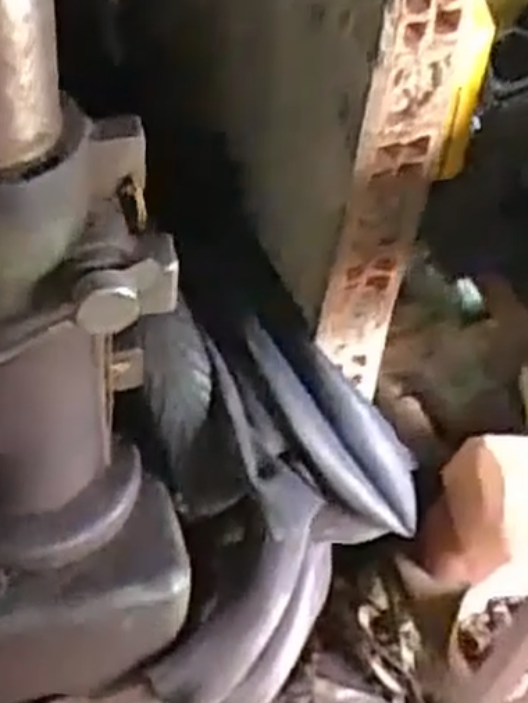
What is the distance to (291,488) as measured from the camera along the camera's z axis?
3.677 ft

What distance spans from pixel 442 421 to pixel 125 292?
0.703 m

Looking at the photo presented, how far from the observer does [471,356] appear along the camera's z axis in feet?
5.130

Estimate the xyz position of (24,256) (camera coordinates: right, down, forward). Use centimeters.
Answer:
(-19.9, -7.9, 84.4)

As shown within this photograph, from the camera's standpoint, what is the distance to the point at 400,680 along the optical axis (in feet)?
4.880

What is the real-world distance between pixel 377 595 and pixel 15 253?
89.4 cm

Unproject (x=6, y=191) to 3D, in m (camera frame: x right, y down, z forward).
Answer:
(-0.204, -0.127, 0.801)

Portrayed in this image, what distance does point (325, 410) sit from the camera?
3.984 ft

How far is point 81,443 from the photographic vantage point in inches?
42.74

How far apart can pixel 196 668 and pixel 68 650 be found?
0.153 meters

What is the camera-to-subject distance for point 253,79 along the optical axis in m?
1.290

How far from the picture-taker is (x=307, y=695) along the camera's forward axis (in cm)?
137.4

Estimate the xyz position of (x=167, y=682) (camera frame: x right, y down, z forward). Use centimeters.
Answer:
(-11.2, 37.7, 119.4)

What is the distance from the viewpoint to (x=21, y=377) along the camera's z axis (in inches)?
40.12

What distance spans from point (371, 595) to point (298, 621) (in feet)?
0.889

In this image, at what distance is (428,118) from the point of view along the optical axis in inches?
37.51
